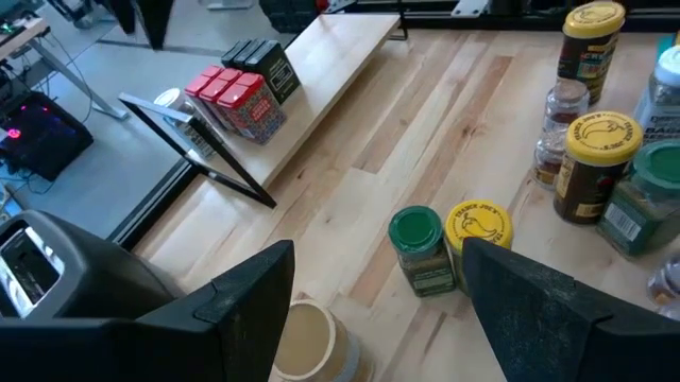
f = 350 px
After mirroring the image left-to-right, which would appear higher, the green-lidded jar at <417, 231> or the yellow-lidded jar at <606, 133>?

The yellow-lidded jar

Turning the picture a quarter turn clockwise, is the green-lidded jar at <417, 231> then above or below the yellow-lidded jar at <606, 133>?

Above

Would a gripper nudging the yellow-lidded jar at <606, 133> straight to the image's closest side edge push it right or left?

Right

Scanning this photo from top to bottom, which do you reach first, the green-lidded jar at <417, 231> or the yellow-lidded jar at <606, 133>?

The yellow-lidded jar

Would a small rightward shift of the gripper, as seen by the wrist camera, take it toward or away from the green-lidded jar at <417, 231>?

Toward

